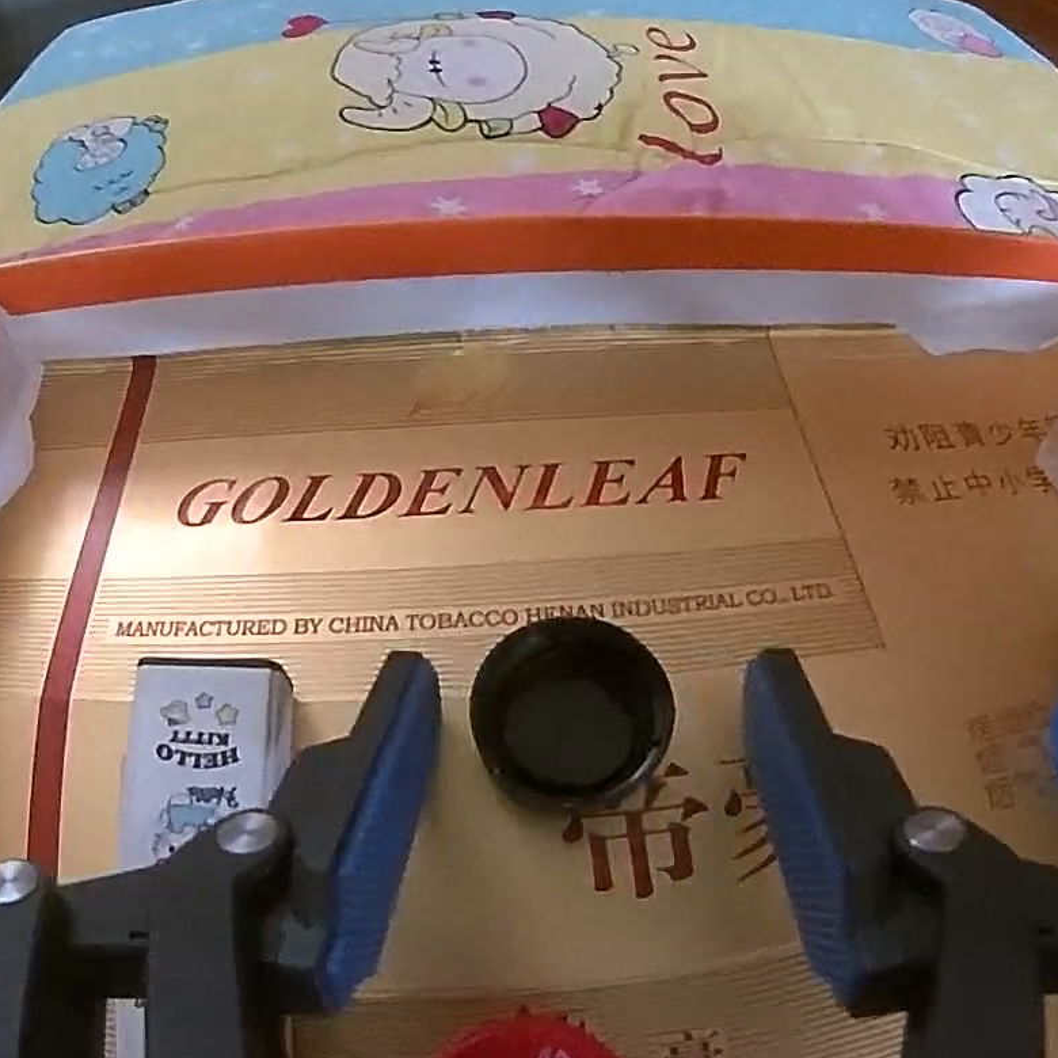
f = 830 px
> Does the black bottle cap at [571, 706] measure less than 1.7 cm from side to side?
no
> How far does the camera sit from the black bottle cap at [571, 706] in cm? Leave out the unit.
12.3
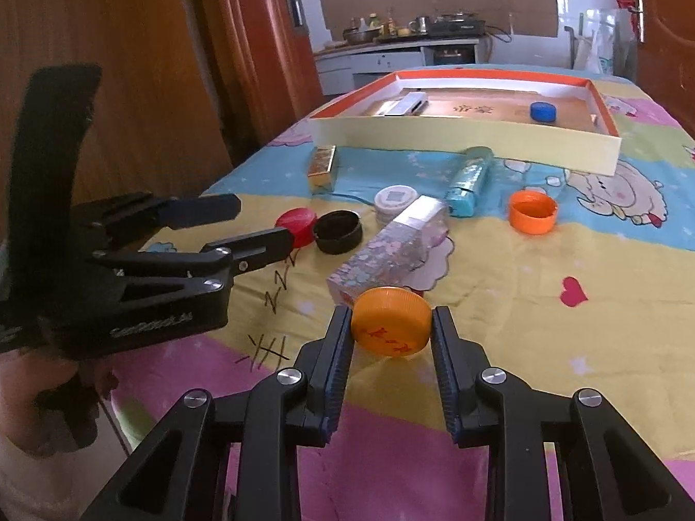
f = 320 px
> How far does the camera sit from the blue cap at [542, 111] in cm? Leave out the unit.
29.3
